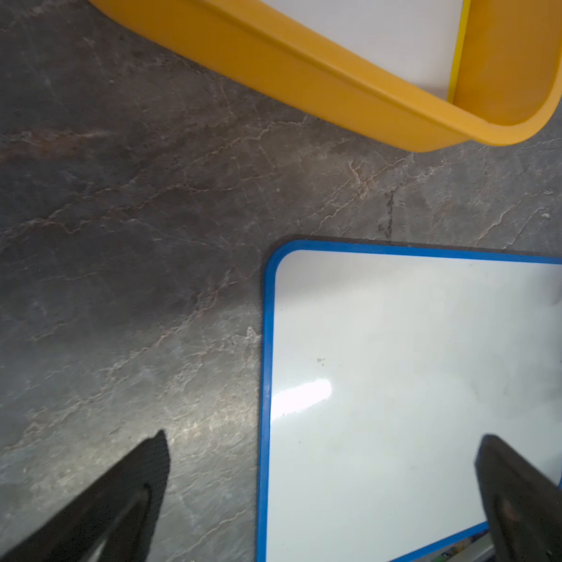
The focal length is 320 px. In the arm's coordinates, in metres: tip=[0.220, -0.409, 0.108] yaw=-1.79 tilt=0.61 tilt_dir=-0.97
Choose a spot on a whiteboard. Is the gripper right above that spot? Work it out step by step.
Whiteboard: pixel (419, 348)
Going straight down, the gripper lands at: (244, 369)
Error right in the image ≈ 0.121 m
Error up in the image ≈ -0.001 m
Image right, in the arm's axes = (cos(yaw), sin(yaw)) = (cos(-1.79), sin(-1.79)) = (-0.217, -0.976)
Image up, in the arm's axes = (-sin(yaw), cos(yaw)) = (0.976, -0.217)
Move = error right × image right + error up × image up = 0.121 × (-0.217, -0.976) + (-0.001) × (0.976, -0.217) = (-0.027, -0.118) m
Goal = tip + move = (0.220, -0.409) + (-0.027, -0.118) = (0.193, -0.527) m
Length of the move = √((-0.027)² + (-0.118)²) = 0.121 m
Lined up (within 0.02 m)? 0.121 ≥ 0.02, so no
